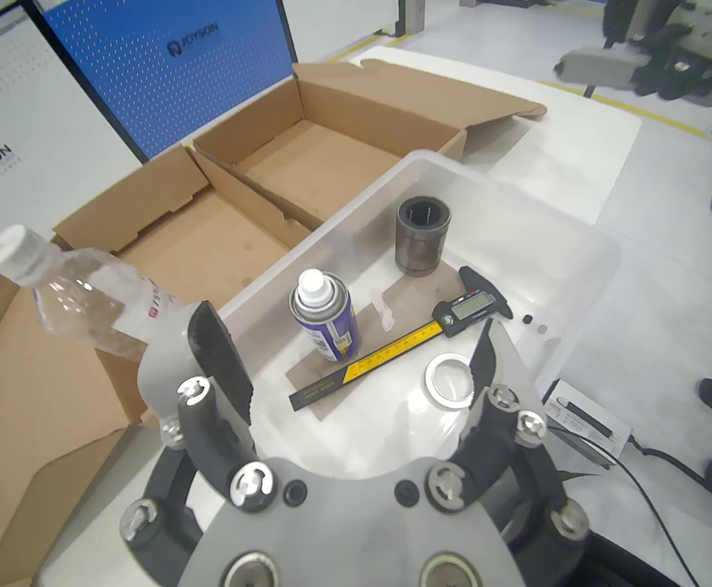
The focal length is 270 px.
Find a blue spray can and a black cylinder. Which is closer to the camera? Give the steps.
Blue spray can: at (325, 317), depth ≈ 18.3 cm
Black cylinder: at (421, 235), depth ≈ 24.5 cm
Depths: 18.3 < 24.5
Answer: blue spray can
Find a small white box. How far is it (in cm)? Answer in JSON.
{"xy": [589, 422], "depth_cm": 75.3}
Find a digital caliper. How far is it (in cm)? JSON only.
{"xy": [400, 345], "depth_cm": 25.8}
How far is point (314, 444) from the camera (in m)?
0.234
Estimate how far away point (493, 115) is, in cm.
37.9
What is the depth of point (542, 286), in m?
0.266
